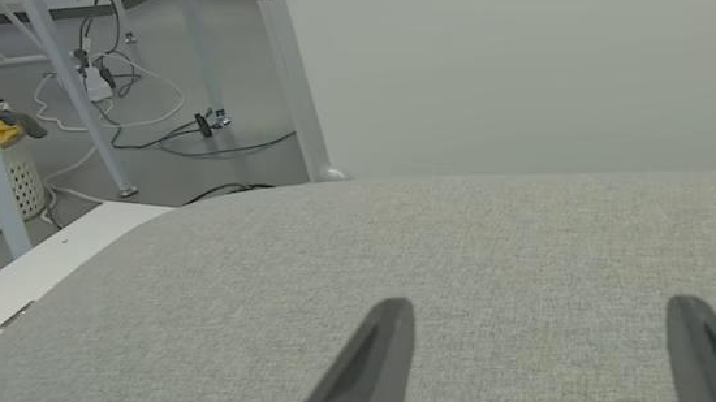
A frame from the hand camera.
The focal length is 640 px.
Operator: Depth-wise, the spot at (646,3) or the spot at (82,100): which comes first? Answer in a sentence.
Robot: The closer one is the spot at (646,3).
Operator: Depth-wise, the spot at (401,142) or the spot at (202,211): which comes first? Answer in a sentence.
Robot: The closer one is the spot at (202,211).
Operator: Depth-wise, the spot at (503,14) or the spot at (281,259): which comes first? Answer in a sentence.
Robot: The closer one is the spot at (281,259).
Operator: Checking: how far is the spot at (638,392) from my camera right now? Answer in a sentence.
Robot: It's 203mm away.
Operator: Taking depth into account, what's the distance between the spot at (82,100) and the spot at (401,142)? Tell me briefly.
Robot: Estimated: 847mm.
Operator: I need the actual distance from the spot at (281,259) to the spot at (638,392), not the on-screen one. Tell me briefly.
Robot: Straight line: 202mm.
Operator: Tell me the distance between the spot at (503,14) and the spot at (202,211). Tell me briefly.
Robot: Around 313mm.
